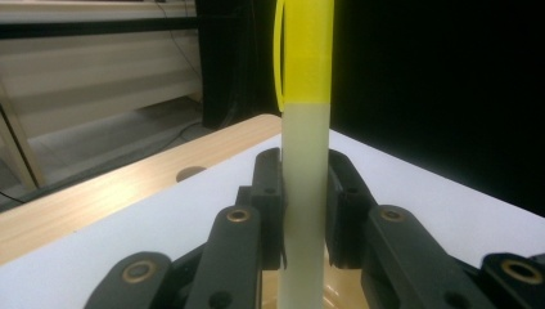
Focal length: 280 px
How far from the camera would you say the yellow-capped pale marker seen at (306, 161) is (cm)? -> 8.7
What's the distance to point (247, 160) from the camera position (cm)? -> 40.4
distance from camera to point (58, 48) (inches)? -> 43.2
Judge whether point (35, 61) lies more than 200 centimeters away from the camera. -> No
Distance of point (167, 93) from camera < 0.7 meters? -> No
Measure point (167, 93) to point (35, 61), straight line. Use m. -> 0.616
